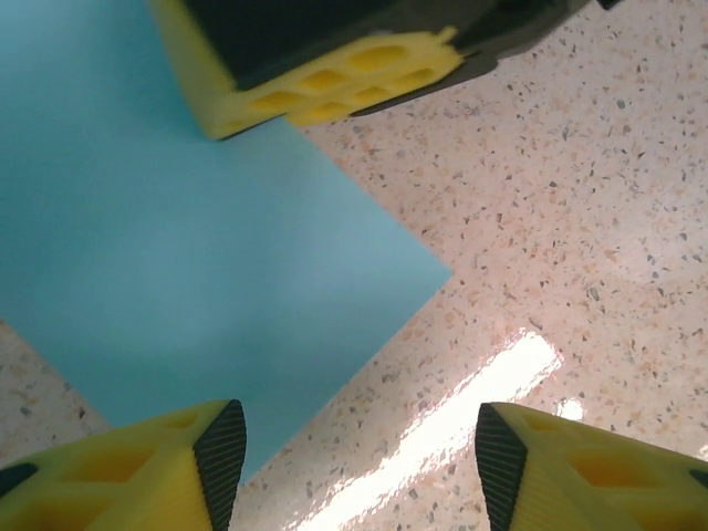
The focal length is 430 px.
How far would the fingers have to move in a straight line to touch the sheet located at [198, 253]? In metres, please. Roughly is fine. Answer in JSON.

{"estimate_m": 0.08}

